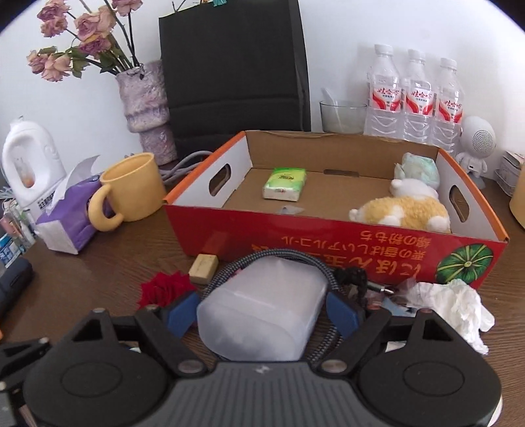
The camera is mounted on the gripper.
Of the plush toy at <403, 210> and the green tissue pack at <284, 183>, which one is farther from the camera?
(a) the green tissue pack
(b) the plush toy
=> (a) the green tissue pack
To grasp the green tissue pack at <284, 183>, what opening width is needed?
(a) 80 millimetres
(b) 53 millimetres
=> (b) 53 millimetres
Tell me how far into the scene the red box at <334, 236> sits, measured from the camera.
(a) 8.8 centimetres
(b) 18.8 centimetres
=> (b) 18.8 centimetres
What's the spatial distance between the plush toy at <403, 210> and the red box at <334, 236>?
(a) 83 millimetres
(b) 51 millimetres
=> (a) 83 millimetres
